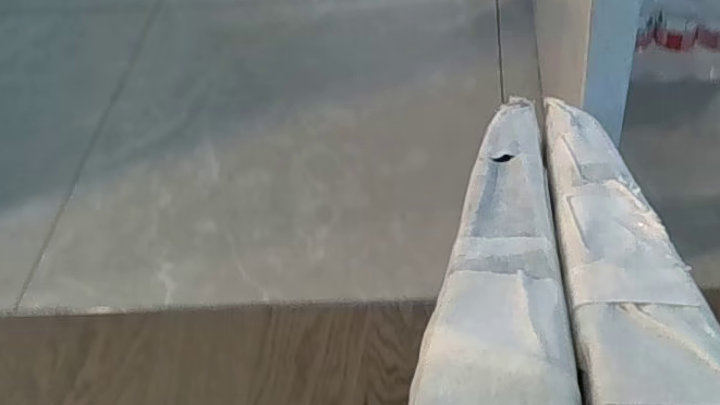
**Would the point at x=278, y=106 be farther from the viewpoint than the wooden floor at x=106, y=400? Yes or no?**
Yes

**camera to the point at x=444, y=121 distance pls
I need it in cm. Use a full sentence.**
The point at x=444, y=121 has a depth from the camera of 105.8 cm.

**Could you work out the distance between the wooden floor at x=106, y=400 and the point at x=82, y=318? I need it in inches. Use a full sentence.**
The Euclidean distance from the wooden floor at x=106, y=400 to the point at x=82, y=318 measures 4.8 in.

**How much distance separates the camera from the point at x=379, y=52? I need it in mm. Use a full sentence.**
The z-distance from the camera to the point at x=379, y=52 is 1179 mm.

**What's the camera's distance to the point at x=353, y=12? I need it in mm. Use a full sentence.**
The distance between the lens and the point at x=353, y=12 is 1259 mm.

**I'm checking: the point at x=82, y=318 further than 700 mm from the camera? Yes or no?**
Yes

